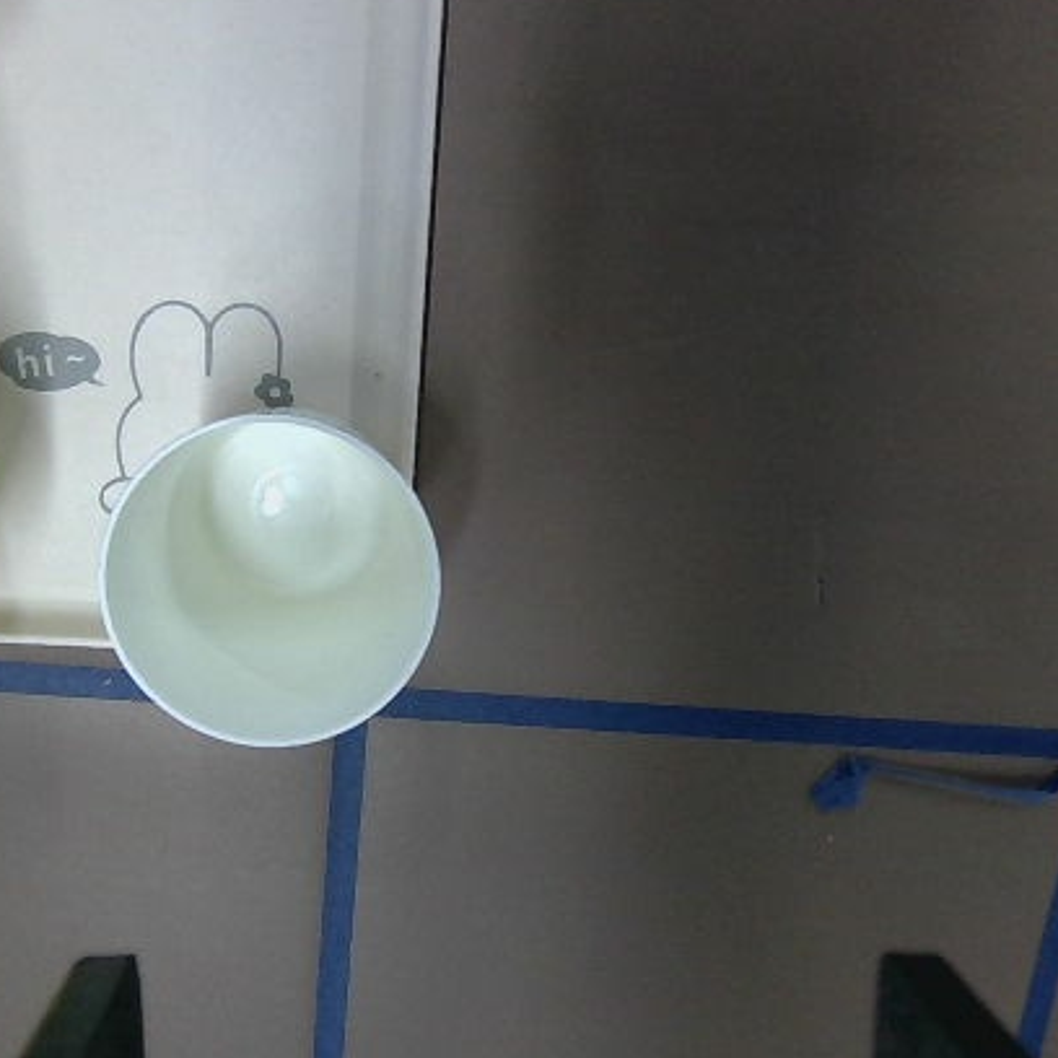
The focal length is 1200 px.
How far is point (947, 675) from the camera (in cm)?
37.4
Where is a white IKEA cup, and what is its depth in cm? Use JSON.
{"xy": [273, 579], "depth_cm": 35.6}
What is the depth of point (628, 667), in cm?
36.9
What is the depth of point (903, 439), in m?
0.353
